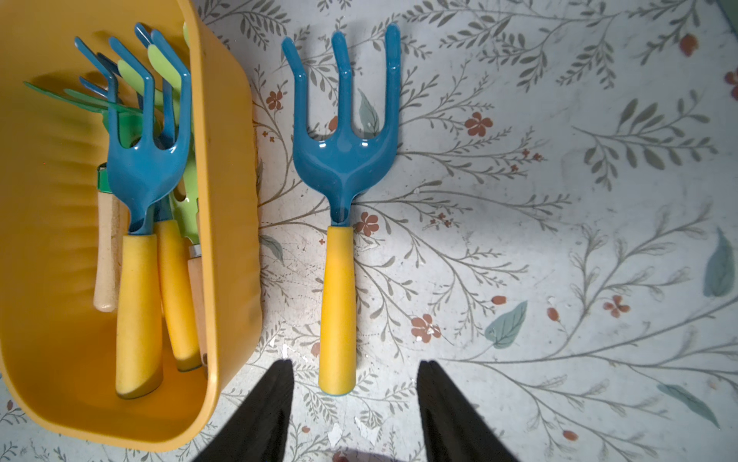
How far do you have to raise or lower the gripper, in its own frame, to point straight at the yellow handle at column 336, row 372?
Down 66 mm.
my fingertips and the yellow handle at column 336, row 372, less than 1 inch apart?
No.
